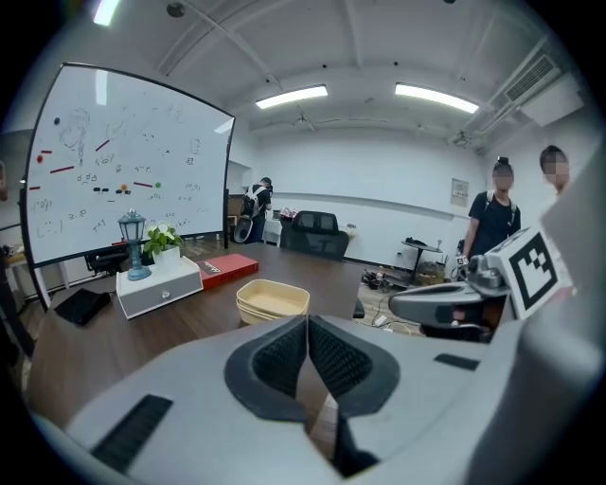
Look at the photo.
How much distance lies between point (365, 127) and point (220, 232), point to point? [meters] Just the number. 3.43
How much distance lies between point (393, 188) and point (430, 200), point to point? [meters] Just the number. 0.79
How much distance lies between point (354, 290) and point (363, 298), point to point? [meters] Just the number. 1.50
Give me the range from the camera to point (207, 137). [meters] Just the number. 0.70
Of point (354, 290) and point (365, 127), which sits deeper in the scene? point (365, 127)
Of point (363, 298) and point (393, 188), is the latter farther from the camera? Yes.
